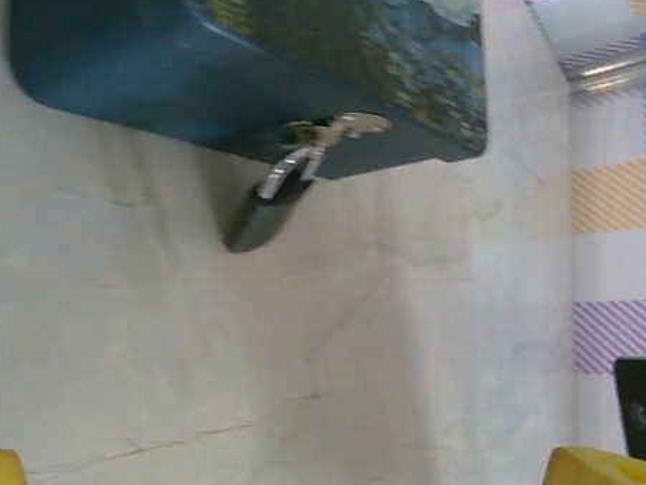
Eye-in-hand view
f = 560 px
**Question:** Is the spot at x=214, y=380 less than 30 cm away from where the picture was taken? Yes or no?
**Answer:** Yes.

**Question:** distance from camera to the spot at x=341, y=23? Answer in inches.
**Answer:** 6.1 in.

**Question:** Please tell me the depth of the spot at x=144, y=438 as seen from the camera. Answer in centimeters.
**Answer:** 17.6 cm.

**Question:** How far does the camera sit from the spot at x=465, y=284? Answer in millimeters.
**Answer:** 406 mm.

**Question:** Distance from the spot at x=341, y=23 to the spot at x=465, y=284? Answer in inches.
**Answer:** 11.1 in.

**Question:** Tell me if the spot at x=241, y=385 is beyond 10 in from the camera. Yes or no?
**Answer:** No.

